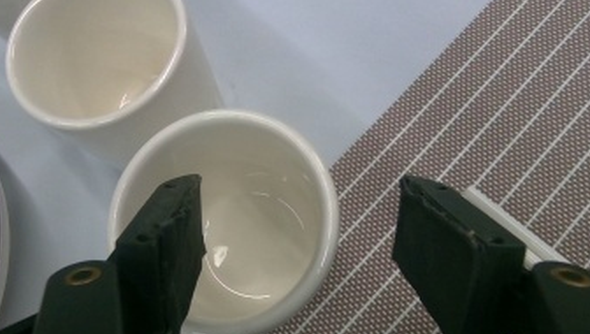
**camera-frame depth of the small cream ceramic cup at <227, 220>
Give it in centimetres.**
17.0 centimetres.

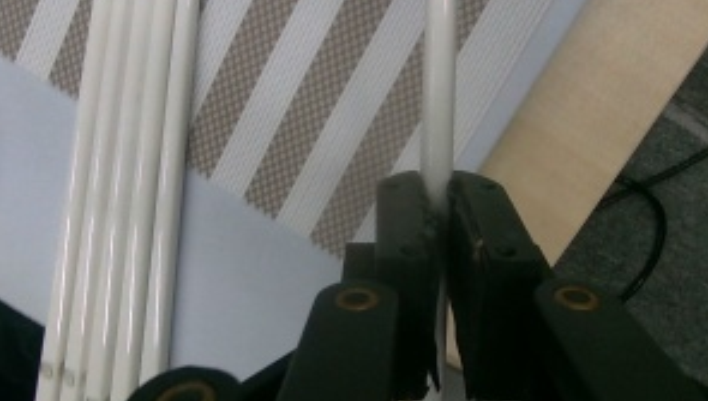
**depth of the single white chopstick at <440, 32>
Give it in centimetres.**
8.8 centimetres.

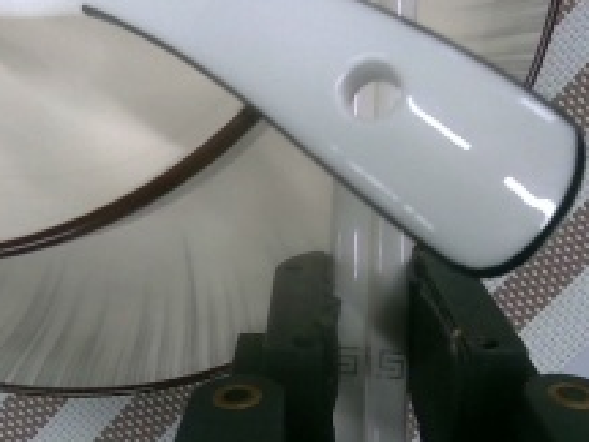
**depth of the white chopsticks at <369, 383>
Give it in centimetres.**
8.9 centimetres.

